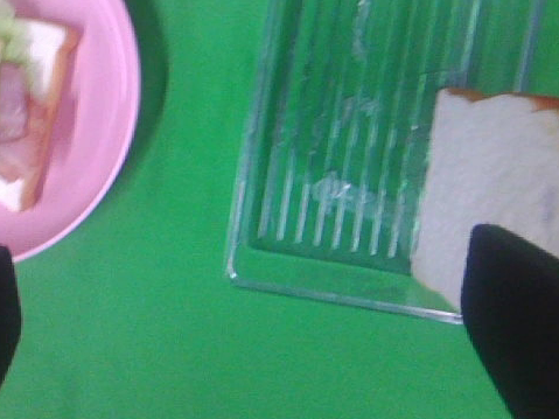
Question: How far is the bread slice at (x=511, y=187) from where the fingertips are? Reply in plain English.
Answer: It's 17 cm.

